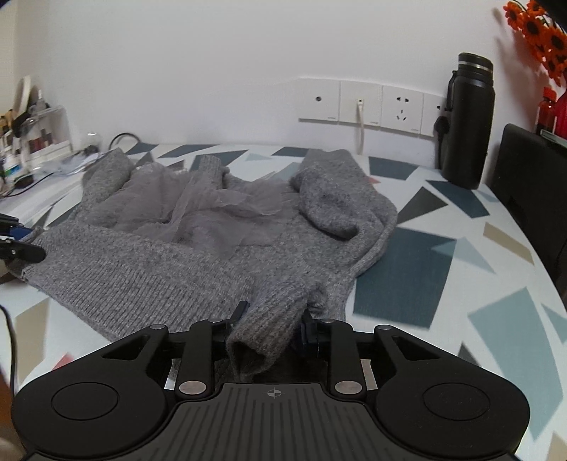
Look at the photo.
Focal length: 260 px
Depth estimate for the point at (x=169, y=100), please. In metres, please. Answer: 0.60 metres
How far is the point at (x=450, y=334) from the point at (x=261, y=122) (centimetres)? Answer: 56 centimetres
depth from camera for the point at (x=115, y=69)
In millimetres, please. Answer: 572 millimetres
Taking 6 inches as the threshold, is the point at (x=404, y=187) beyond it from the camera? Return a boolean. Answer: true
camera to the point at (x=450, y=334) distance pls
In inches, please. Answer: 6 inches
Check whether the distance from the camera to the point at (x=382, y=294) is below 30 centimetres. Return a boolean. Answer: true
